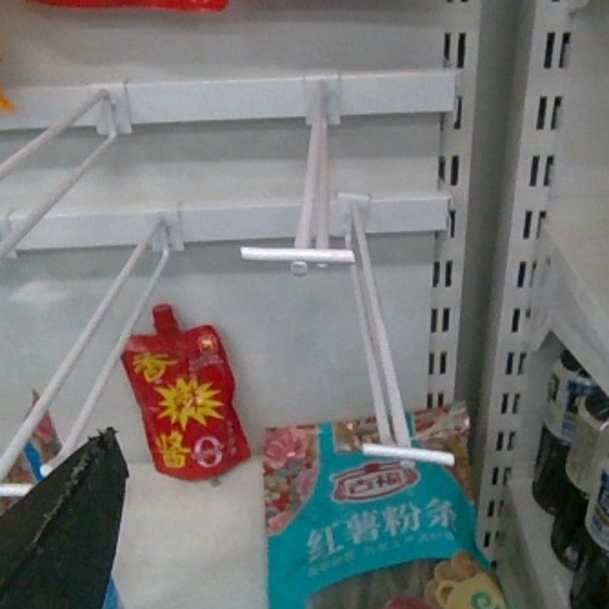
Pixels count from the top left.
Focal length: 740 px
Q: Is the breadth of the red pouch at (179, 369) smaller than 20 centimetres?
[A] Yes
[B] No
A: A
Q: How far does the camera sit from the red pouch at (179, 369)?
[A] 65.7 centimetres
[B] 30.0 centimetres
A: A
